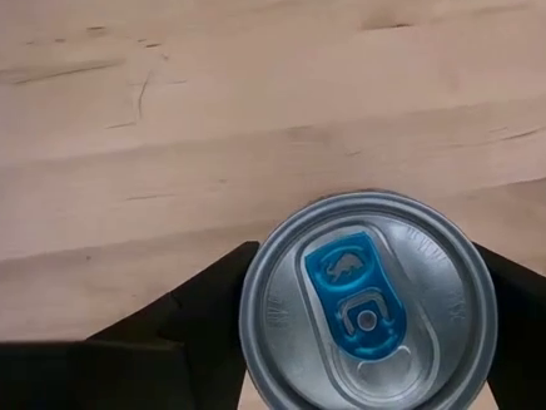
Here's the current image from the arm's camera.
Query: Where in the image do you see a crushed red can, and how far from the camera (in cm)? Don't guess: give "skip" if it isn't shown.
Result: skip
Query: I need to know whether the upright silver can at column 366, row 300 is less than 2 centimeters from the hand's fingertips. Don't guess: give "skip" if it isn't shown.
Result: no
